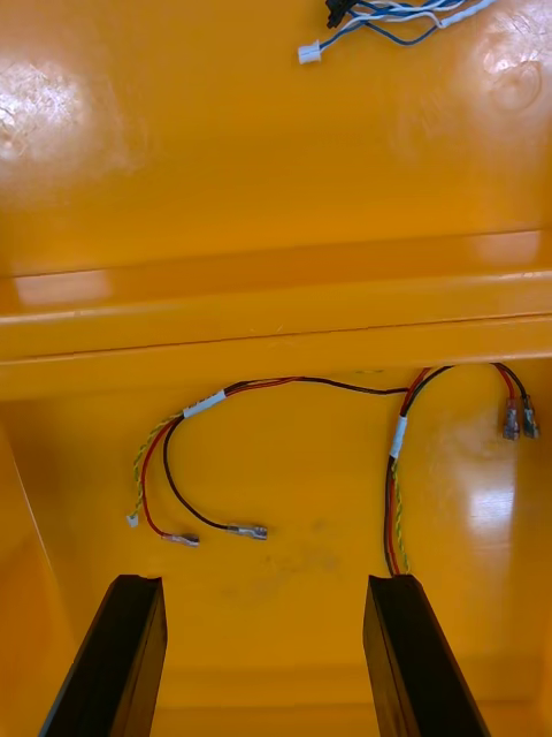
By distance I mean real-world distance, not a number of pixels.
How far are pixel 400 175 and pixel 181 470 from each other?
0.176 meters

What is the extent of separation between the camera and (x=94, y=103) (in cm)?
18.0

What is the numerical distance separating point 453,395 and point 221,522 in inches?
5.54

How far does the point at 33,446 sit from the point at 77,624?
13.0 cm

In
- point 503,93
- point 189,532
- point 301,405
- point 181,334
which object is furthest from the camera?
point 189,532

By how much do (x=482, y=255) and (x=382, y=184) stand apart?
2.06 inches

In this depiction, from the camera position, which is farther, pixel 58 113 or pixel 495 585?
pixel 495 585

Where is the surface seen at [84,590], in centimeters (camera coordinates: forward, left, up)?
(27.4, 11.1, -13.5)

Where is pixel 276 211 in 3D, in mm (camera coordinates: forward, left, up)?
(194, -4, 67)

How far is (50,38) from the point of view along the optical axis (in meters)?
0.173

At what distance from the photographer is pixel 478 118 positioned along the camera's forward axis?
17.9 centimetres

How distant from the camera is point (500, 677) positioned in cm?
29.4

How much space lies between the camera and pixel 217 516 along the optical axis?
0.251 m

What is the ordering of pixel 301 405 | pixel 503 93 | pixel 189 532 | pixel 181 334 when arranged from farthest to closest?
pixel 189 532 > pixel 301 405 > pixel 503 93 > pixel 181 334

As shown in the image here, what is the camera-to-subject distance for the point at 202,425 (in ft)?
0.758

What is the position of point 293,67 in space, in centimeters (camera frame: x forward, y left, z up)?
(17.4, -1.1, 11.6)

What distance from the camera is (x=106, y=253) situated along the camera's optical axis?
20.2 cm

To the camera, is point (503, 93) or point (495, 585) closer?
point (503, 93)

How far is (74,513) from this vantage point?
0.831ft

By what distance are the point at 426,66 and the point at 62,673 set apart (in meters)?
0.374

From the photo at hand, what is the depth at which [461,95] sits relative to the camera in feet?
0.579

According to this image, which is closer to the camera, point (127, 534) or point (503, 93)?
point (503, 93)

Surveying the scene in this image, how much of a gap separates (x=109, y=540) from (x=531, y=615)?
25.8 cm
